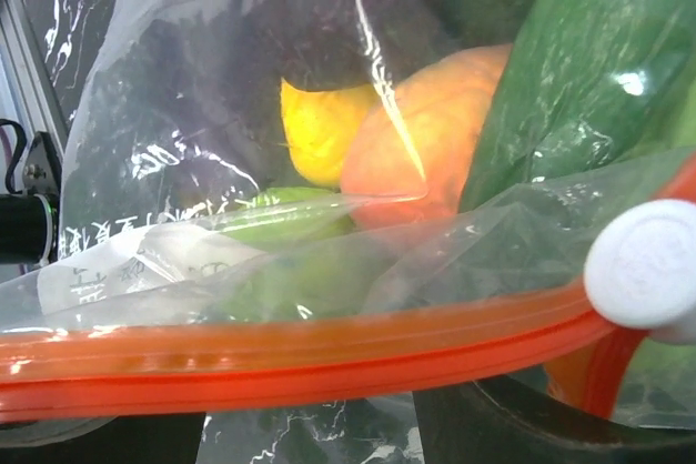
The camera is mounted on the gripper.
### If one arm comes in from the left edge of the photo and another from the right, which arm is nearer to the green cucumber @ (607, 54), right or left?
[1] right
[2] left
[1]

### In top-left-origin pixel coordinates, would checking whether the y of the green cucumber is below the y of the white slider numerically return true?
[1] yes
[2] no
[1]

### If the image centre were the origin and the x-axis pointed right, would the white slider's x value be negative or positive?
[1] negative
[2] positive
[2]

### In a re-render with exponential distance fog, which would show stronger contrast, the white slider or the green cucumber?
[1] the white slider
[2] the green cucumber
[1]

